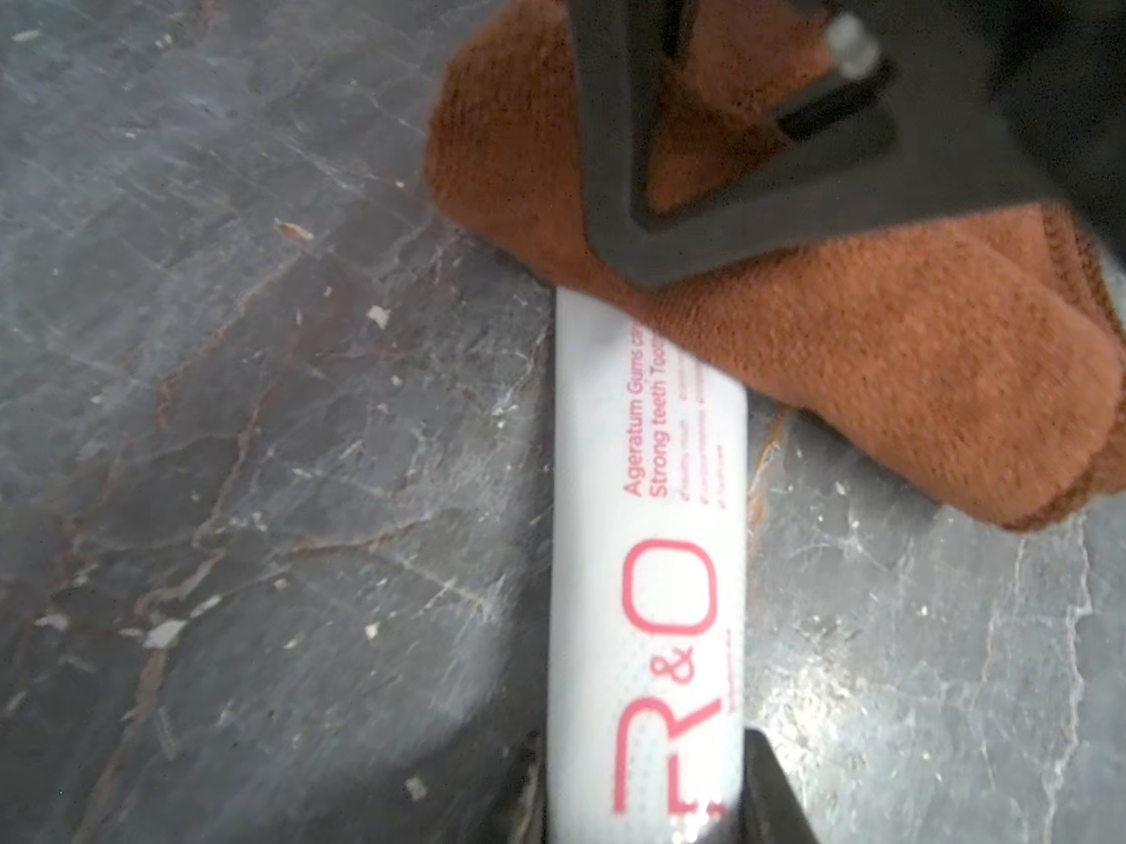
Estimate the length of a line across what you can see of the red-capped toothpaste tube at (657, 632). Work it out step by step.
Actual size ≈ 3.1 cm
Opposite edges: (550, 632), (741, 633)
Size in the image = √((741 - 550)² + (633 - 632)²) = 191 px
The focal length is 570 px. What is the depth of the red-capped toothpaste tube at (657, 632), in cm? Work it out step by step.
Depth = focal length × actual size / size in the image = 570 × 3.1 / 191 = 9.3 cm
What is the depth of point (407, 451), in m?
0.11
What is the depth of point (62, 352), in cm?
10.0
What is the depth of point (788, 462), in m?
0.13
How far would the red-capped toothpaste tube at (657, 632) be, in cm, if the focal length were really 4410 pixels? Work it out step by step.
Depth = focal length × actual size / size in the image = 4410 × 3.1 / 191 = 71.6 cm
